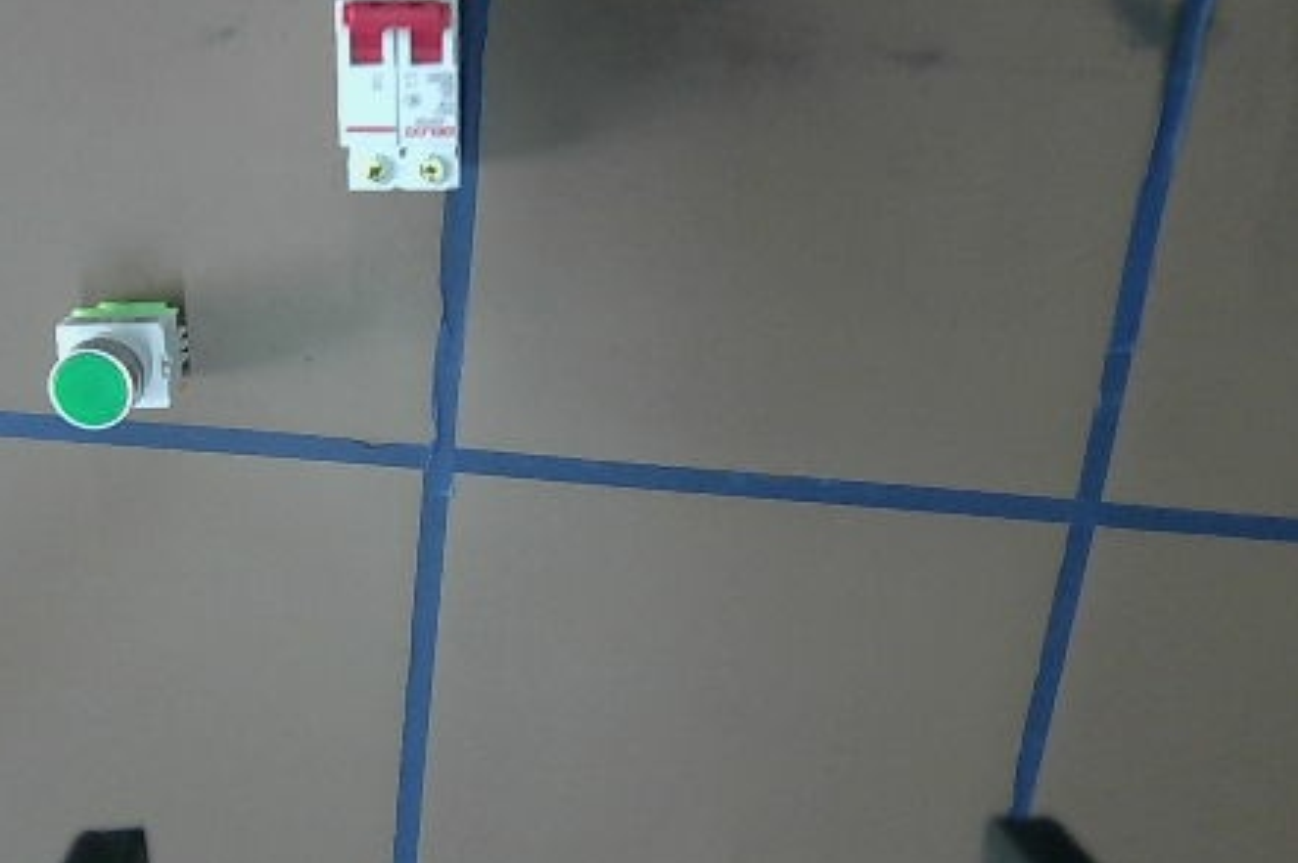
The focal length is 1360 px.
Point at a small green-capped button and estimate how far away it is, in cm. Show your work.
Location: (107, 368)
Edge pixels: (50, 378), (132, 399)
Size in pixels = √((132 − 50)² + (399 − 378)²) = 85 px
Real size ≈ 2.7 cm
Distance = focal length × real size / size in pixels = 1360 × 2.7 / 85 = 43.2 cm
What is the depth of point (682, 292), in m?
0.482
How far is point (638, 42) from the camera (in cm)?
45.9
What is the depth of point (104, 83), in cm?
46.4
